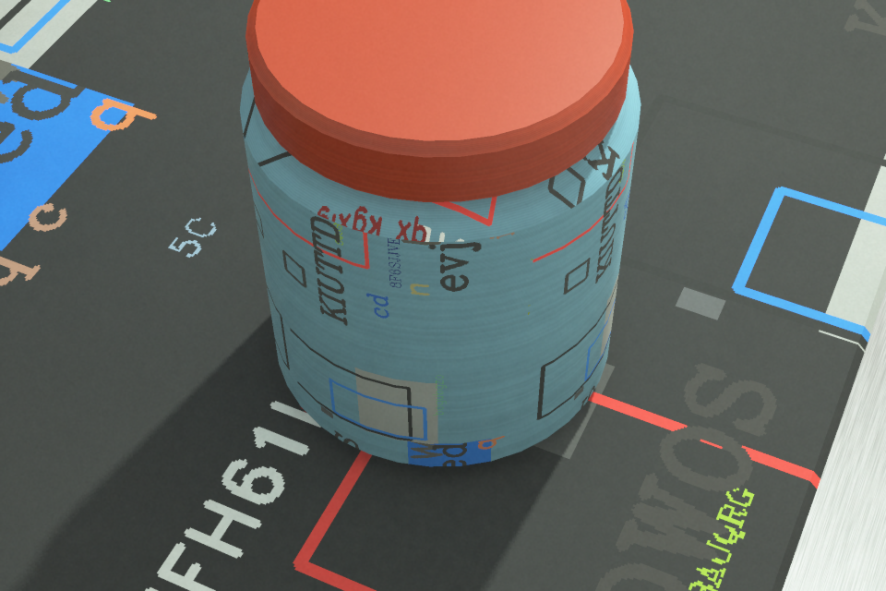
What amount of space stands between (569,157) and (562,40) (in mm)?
23

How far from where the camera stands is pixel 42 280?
0.351 meters

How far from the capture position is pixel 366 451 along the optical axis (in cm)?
30.9

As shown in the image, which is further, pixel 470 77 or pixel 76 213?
pixel 76 213

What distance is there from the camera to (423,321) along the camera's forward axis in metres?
0.269

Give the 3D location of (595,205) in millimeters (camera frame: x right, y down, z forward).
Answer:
(29, -17, 263)

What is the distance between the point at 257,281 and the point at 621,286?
0.091 meters

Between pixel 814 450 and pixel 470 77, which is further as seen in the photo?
pixel 814 450

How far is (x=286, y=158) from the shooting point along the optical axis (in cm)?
26.1

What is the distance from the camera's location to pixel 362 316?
27.2cm

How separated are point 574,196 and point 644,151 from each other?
5.03 inches

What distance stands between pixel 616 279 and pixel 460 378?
4.3cm

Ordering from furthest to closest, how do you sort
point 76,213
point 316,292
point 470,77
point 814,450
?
point 76,213, point 814,450, point 316,292, point 470,77

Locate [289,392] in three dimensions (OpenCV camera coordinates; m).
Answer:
(-0.036, 0.023, 0.327)

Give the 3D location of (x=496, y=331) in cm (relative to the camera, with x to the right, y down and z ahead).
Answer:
(1.1, 0.7, 27.3)

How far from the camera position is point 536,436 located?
1.011 ft

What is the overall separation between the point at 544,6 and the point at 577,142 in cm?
3.0

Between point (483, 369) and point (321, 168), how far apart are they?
0.187 feet

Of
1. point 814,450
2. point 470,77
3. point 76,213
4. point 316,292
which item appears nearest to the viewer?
point 470,77

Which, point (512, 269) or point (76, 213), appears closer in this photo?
point (512, 269)

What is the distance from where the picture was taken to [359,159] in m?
0.244

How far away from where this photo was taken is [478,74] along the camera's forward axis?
251 mm

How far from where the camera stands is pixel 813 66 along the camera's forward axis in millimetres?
402
